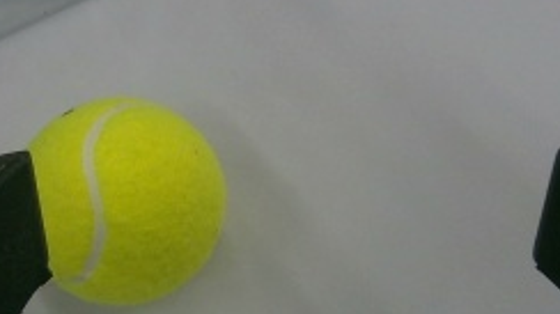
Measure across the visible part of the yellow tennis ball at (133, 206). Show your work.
Actual size ≈ 6.1 cm
Edge pixels: (116, 100), (149, 298)
Size in pixels = √((149 − 116)² + (298 − 100)²) = 201 px
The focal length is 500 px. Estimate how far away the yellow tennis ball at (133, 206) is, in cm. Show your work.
Depth = focal length × actual size ÷ size in pixels = 500 × 6.1 ÷ 201 = 15.2 cm
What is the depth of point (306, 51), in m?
0.238
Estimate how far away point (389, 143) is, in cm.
21.4
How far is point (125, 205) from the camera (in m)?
0.137
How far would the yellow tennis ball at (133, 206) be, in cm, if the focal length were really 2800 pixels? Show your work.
Depth = focal length × actual size ÷ size in pixels = 2800 × 6.1 ÷ 201 = 85.0 cm
